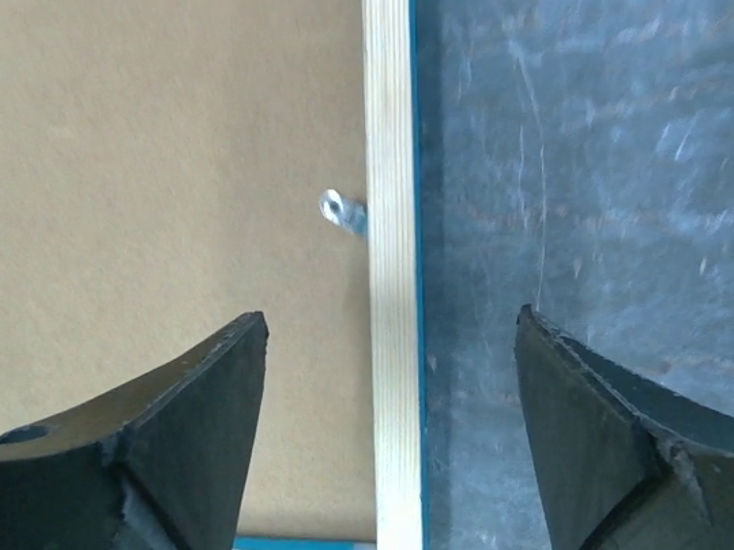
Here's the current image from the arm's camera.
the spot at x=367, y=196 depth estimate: 18.8cm
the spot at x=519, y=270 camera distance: 19.3cm
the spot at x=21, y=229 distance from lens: 21.1cm
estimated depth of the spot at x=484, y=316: 19.6cm
